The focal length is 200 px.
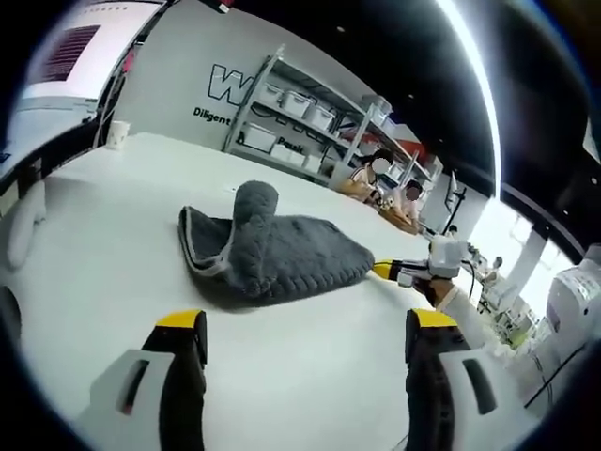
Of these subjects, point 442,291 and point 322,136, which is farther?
point 322,136

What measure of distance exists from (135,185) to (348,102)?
2.69 meters

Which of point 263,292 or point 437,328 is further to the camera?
point 263,292

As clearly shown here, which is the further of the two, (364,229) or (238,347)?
(364,229)

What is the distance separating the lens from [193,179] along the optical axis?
443 millimetres

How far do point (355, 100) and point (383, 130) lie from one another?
759mm

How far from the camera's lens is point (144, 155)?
43.0 cm

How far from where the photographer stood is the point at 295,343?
0.593 ft

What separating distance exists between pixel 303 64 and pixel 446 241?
3.04 meters

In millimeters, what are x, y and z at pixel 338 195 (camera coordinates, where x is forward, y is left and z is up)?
(1296, -224, 197)

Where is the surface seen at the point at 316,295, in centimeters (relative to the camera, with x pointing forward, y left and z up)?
(27.3, -1.8, -10.0)

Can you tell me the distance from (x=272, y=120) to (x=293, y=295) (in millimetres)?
2786

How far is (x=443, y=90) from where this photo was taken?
182.6cm

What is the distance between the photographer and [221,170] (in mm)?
629

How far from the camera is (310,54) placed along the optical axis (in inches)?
83.98

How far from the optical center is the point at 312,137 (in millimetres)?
2915

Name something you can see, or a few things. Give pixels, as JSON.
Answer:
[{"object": "table", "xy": [103, 225]}]

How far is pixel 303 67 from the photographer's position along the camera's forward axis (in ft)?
7.27
